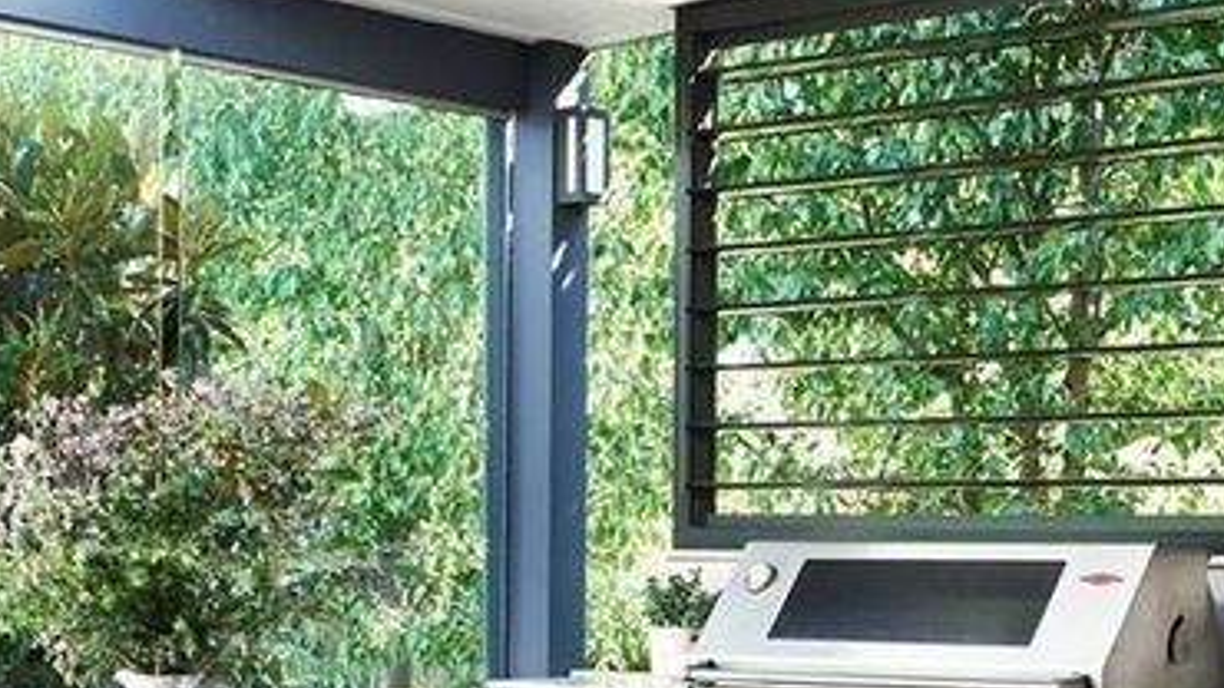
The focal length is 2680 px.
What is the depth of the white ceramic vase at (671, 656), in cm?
601.6
